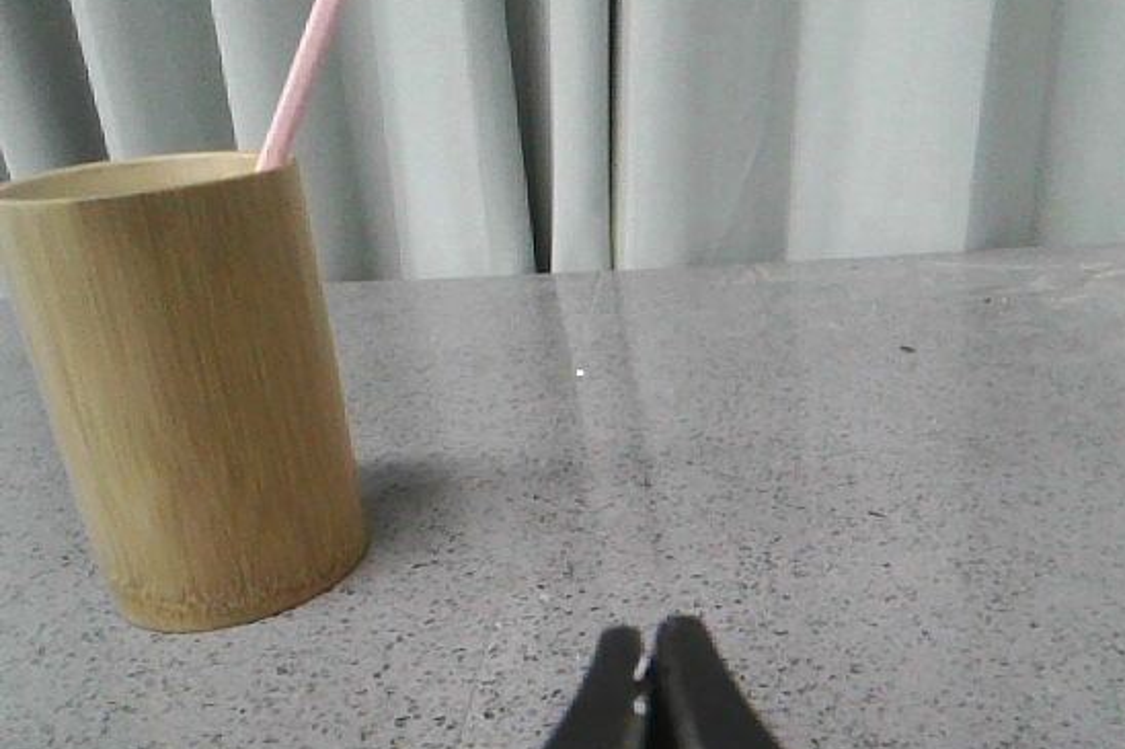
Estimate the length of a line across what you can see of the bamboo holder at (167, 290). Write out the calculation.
Real size ≈ 14.8 cm
Edge pixels: (138, 160), (232, 623)
Apparent size = sqrt((232 - 138)^2 + (623 - 160)^2) = 472 px
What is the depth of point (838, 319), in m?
0.551
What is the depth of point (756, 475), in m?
0.379
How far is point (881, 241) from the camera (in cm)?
69.0
